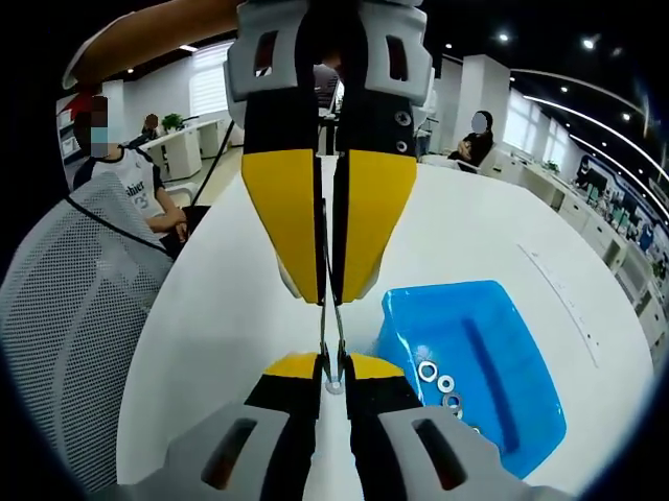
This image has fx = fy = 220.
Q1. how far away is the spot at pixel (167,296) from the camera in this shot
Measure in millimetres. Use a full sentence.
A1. As far as I can tell, the spot at pixel (167,296) is 189 millimeters from the camera.

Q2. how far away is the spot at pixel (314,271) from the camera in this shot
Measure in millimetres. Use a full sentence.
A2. As far as I can tell, the spot at pixel (314,271) is 65 millimeters from the camera.

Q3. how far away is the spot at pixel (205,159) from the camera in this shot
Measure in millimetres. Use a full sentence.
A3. As far as I can tell, the spot at pixel (205,159) is 3343 millimeters from the camera.

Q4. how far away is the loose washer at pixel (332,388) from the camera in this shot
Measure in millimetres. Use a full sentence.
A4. As far as I can tell, the loose washer at pixel (332,388) is 143 millimeters from the camera.

